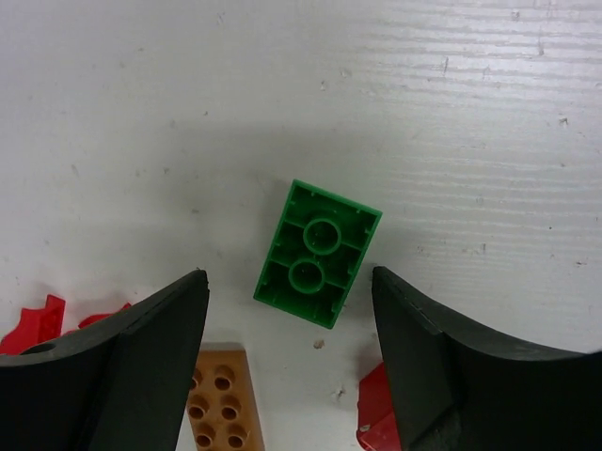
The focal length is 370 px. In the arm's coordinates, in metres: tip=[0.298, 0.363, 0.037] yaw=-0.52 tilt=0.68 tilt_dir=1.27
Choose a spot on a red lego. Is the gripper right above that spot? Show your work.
Red lego: pixel (377, 434)
Where the gripper would land: (289, 276)
Gap right in the image: about 0.036 m
Gap up in the image: about -0.053 m
Image right, in the arm's axes = (cos(yaw), sin(yaw)) = (cos(-0.52), sin(-0.52)) = (0.868, -0.497)
Image up, in the arm's axes = (-sin(yaw), cos(yaw)) = (0.497, 0.868)
Move = gap right * image right + gap up * image up = 0.036 * (0.868, -0.497) + (-0.053) * (0.497, 0.868) = (0.005, -0.064) m
New position = tip + move = (0.298, 0.363) + (0.005, -0.064) = (0.303, 0.299) m
Distance to move = sqrt(0.005^2 + (-0.064)^2) = 0.064 m
Lined up (within 0.02 m)? 0.064 >= 0.02, so no
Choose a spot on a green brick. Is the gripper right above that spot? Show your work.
Green brick: pixel (324, 232)
Where the gripper would land: (289, 276)
Gap right in the image: about 0.016 m
Gap up in the image: about 0.021 m
Image right, in the arm's axes = (cos(yaw), sin(yaw)) = (cos(-0.52), sin(-0.52)) = (0.868, -0.497)
Image up, in the arm's axes = (-sin(yaw), cos(yaw)) = (0.497, 0.868)
Move = gap right * image right + gap up * image up = 0.016 * (0.868, -0.497) + 0.021 * (0.497, 0.868) = (0.024, 0.010) m
New position = tip + move = (0.298, 0.363) + (0.024, 0.010) = (0.322, 0.373) m
Distance to move = sqrt(0.024^2 + 0.010^2) = 0.026 m
Lined up (within 0.02 m)? 0.026 >= 0.02, so no
